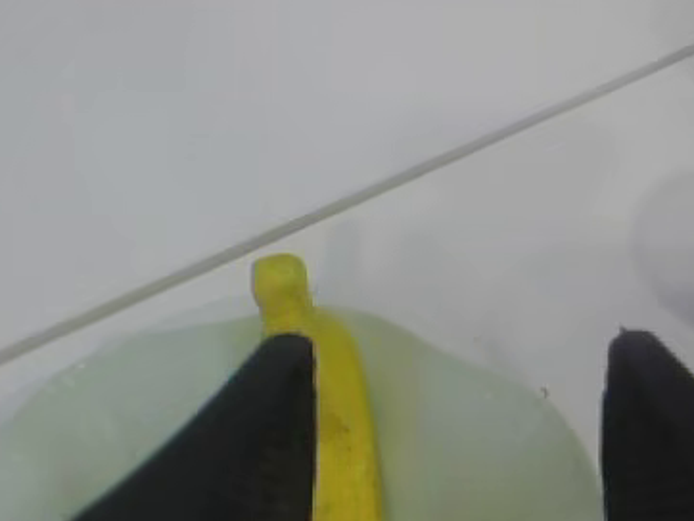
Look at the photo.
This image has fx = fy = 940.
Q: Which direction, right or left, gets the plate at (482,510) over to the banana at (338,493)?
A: Left.
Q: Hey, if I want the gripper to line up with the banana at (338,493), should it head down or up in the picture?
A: Down.
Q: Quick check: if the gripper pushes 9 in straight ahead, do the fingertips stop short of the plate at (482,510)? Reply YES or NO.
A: NO.
